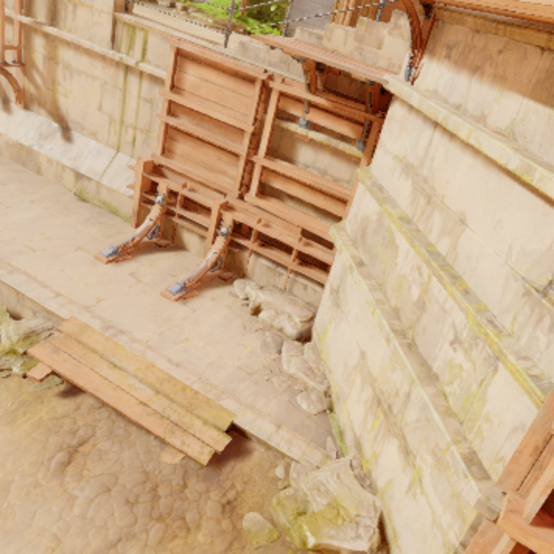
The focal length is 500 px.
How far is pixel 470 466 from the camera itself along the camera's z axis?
3.78 metres

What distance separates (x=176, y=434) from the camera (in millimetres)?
6108

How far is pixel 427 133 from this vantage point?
5.11 m

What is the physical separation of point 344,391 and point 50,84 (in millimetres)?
8477

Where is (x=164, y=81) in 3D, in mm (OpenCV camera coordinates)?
(-1964, -3508, 8859)

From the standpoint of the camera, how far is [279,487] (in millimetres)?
5814

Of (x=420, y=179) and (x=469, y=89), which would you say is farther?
(x=420, y=179)

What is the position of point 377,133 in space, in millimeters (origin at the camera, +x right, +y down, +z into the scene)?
(1501, -2140, 7059)

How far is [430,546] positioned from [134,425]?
3.63m

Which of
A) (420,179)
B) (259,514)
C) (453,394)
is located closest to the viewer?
(453,394)

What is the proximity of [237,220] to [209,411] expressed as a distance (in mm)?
3382

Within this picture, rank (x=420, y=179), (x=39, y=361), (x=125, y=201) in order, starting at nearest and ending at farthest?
1. (x=420, y=179)
2. (x=39, y=361)
3. (x=125, y=201)

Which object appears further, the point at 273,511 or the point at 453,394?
the point at 273,511

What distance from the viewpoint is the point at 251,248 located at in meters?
8.59

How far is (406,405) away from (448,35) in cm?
383

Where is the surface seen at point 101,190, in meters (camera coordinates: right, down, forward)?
(-3.33, -1.73, 10.01)

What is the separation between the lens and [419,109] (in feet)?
16.3

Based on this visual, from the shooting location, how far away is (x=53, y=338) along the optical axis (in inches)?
274

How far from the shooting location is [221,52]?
8016mm

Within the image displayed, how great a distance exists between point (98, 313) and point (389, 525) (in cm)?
477

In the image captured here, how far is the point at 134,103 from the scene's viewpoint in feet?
30.7

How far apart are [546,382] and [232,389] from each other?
4288 millimetres

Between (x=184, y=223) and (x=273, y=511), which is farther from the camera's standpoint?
(x=184, y=223)
